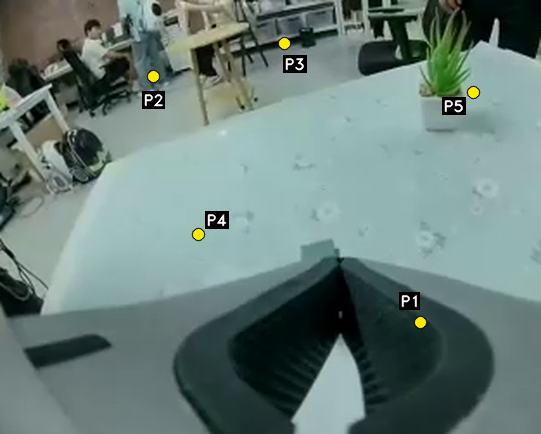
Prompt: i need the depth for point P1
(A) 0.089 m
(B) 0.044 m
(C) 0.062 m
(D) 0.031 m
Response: (C)

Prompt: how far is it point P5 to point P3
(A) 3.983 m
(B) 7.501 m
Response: (A)

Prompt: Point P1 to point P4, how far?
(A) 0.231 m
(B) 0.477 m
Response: (A)

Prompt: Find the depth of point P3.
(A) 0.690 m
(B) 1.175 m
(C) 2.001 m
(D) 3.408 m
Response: (D)

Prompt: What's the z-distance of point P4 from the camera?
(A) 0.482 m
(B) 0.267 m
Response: (B)

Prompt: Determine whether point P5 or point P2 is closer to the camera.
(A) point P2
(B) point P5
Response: (B)

